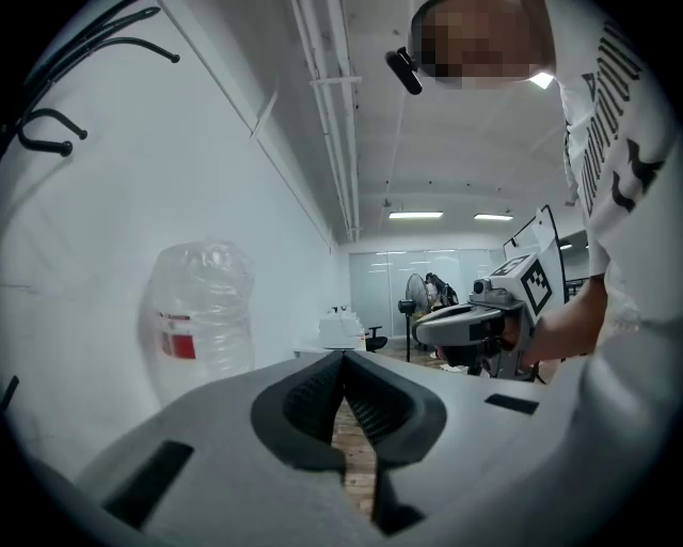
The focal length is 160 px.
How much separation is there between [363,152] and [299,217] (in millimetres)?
1952

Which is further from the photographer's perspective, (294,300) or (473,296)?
(294,300)

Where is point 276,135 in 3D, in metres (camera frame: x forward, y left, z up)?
(1.039, 0.538, 1.141)

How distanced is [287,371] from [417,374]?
2.60 inches

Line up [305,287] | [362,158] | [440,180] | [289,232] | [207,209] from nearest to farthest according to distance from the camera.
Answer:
[207,209] < [289,232] < [305,287] < [362,158] < [440,180]

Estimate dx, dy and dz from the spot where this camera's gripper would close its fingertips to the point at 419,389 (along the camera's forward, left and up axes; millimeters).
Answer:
(-57, -24, 6)

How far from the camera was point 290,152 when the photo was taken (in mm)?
1370

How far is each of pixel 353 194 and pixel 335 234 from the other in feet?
5.718

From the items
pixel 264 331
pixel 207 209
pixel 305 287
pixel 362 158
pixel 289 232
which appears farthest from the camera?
pixel 362 158

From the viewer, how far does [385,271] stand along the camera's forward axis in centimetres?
414.8

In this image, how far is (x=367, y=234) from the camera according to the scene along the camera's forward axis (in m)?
4.354

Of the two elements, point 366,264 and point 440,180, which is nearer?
point 440,180

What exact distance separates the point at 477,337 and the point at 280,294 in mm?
1172

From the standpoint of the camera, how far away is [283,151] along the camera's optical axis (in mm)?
1196

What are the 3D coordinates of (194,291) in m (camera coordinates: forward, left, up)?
(0.273, 0.314, -0.039)

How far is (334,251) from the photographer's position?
375.6cm

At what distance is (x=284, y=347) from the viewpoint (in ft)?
3.702

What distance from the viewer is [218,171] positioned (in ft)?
1.777

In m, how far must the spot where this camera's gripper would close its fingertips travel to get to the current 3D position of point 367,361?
0.020

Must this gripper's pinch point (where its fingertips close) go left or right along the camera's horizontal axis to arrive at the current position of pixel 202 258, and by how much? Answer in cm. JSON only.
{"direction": "left", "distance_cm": 31.4}

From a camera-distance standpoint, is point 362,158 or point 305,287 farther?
point 362,158

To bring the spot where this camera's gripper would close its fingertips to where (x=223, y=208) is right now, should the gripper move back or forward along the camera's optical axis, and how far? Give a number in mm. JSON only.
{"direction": "forward", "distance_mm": 497}

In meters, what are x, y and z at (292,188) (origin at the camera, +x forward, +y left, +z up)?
(1.386, 0.463, 0.797)

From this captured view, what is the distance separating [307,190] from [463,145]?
9.251 ft

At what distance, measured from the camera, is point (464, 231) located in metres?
3.890

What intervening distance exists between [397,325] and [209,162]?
4.354 metres

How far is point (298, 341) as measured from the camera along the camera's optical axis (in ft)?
4.614
